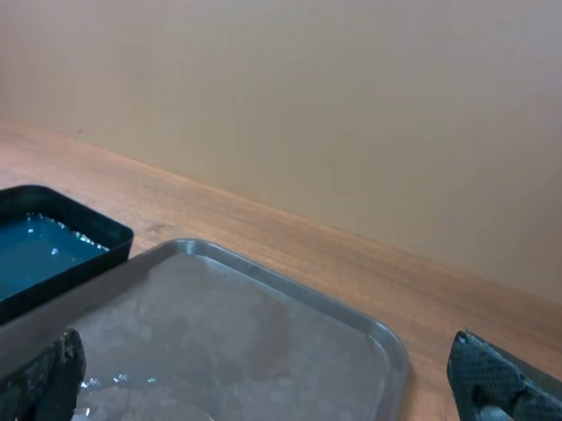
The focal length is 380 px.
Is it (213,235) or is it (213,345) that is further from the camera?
(213,235)

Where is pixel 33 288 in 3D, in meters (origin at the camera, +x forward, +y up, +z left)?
(0.312, -0.066, 0.210)

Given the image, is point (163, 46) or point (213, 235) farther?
point (163, 46)

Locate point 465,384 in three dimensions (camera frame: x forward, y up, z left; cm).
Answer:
(8.9, -4.0, -4.3)

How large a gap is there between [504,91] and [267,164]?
0.36 meters

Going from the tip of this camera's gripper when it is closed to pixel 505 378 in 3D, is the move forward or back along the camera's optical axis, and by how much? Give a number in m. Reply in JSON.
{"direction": "back", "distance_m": 0.019}

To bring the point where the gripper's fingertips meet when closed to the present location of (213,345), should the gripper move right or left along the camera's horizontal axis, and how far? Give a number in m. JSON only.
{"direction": "left", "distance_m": 0.058}

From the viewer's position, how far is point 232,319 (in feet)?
1.25

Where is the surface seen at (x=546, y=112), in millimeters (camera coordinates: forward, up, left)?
(498, 126, -342)

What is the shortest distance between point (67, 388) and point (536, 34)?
1.946 feet

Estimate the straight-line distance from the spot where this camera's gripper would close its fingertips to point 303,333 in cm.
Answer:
30.5

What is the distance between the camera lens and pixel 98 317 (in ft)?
1.12

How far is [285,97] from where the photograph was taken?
1.974ft

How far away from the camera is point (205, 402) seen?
11.41 inches

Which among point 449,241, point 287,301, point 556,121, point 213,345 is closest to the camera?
point 213,345

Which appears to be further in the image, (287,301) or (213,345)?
(287,301)

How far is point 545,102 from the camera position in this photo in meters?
0.49

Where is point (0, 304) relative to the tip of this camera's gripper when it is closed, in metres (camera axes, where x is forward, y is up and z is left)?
(0.196, -0.040, 0.219)

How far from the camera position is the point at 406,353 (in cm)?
37.9

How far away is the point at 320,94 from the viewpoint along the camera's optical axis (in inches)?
22.95

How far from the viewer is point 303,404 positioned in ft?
1.02

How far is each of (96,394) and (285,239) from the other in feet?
1.11

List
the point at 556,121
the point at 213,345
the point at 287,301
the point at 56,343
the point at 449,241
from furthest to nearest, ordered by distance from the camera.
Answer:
the point at 449,241 → the point at 556,121 → the point at 287,301 → the point at 213,345 → the point at 56,343

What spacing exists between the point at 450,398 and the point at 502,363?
0.33 metres

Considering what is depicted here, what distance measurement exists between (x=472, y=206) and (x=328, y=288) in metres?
0.26

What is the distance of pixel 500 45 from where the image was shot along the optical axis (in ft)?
1.61

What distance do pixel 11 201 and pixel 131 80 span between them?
33.4 cm
